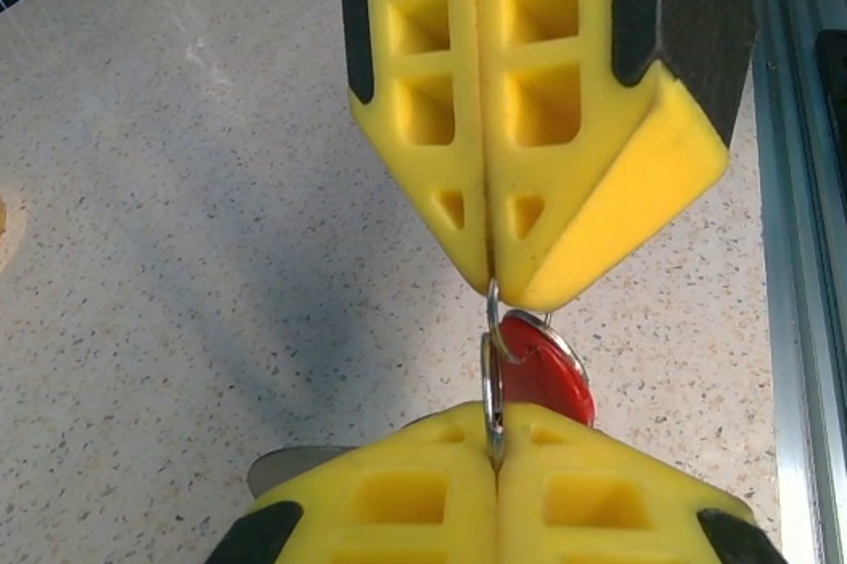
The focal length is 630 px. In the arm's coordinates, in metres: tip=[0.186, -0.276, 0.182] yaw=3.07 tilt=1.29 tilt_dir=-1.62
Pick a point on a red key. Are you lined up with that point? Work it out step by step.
Red key: at (548, 376)
Spot straight below the gripper: (498, 440)
Gap right in the picture ≈ 0.007 m
Gap up in the picture ≈ 0.008 m
Picture right, in the arm's axes = (cos(yaw), sin(yaw)) = (cos(3.07), sin(3.07)) = (-0.997, 0.072)
Picture up, in the arm's axes = (-sin(yaw), cos(yaw)) = (-0.072, -0.997)
Move = gap right · picture right + gap up · picture up = 0.007 · (-0.997, 0.072) + 0.008 · (-0.072, -0.997) = (-0.008, -0.007) m
Target = tip + move = (0.186, -0.276) + (-0.008, -0.007) = (0.178, -0.283) m
Distance to move = √((-0.008)² + (-0.007)²) = 0.011 m
Lined up (within 0.02 m)? 0.011 < 0.02, so yes
